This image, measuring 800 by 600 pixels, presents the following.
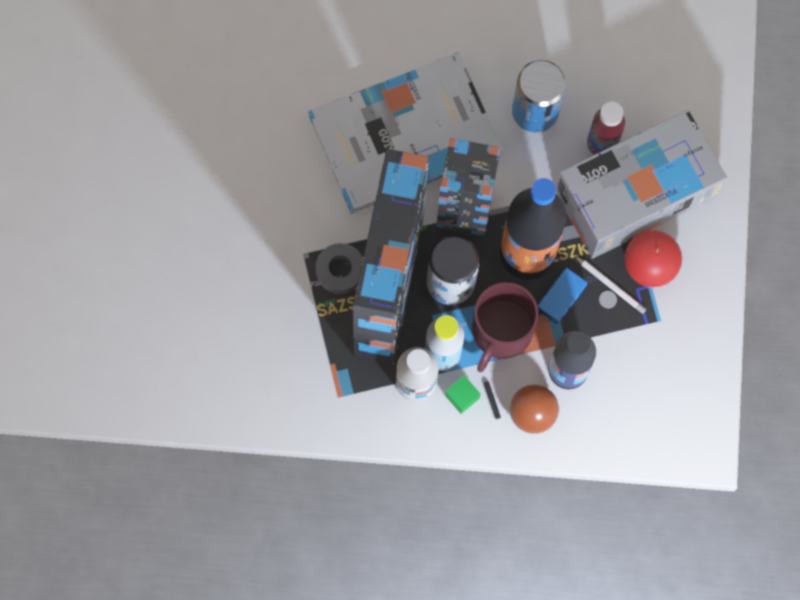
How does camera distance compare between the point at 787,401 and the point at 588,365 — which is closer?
the point at 588,365

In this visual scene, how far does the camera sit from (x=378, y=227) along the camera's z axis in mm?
2913

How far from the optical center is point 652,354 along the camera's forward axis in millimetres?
3174

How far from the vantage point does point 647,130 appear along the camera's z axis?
3.16 meters

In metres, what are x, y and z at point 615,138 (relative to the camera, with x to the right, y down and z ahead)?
(0.292, -0.219, 3.166)

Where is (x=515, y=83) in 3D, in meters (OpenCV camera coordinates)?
(0.161, -0.302, 3.266)

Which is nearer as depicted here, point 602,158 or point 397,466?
point 602,158

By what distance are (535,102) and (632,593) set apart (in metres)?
1.03

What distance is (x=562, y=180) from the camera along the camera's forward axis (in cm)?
315.0

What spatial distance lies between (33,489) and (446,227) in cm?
101.2

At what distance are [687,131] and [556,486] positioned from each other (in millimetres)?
890

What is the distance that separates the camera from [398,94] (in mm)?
3240

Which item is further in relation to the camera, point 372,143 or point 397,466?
point 397,466

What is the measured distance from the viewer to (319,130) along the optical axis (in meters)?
3.23

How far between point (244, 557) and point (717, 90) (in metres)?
1.14

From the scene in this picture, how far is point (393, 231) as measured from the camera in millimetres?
2912

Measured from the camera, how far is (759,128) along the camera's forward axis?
13.162 feet

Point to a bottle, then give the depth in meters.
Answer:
(417, 374), 3.043 meters
